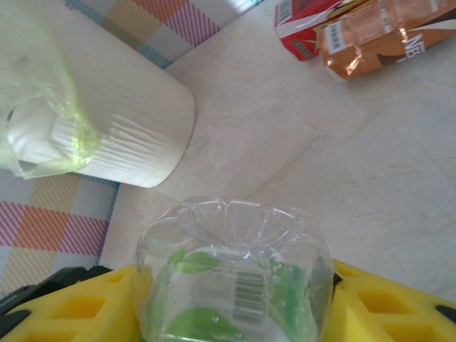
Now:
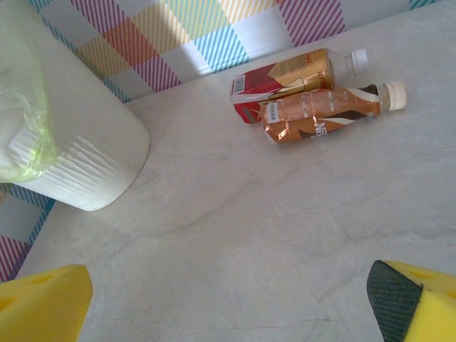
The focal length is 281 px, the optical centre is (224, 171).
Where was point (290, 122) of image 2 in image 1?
[362, 45]
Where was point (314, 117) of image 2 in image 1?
[402, 30]
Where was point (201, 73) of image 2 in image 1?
[241, 10]
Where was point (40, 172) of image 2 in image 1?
[87, 159]
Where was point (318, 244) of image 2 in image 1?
[422, 217]
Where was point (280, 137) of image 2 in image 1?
[349, 71]
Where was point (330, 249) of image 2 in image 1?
[443, 224]
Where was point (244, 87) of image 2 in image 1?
[291, 11]
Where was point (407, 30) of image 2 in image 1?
out of view
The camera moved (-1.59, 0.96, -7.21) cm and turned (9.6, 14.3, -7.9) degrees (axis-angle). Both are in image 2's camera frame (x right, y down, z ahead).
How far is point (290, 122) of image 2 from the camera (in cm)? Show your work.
Match in image 1: (362, 45)
Lens distortion: small
Corrected for the turn = (362, 45) rotated by (-9.6, -14.3, 7.9) degrees = (289, 119)
Shift in y = 119 - 122 = -3 px, too small to triangulate
Depth ≈ 34.0 cm
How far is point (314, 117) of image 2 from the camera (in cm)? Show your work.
Match in image 1: (402, 30)
Lens distortion: small
Corrected for the turn = (402, 30) rotated by (-9.6, -14.3, 7.9) degrees = (320, 114)
Shift in x = 320 - 314 = 6 px, too small to triangulate
Depth ≈ 33.1 cm
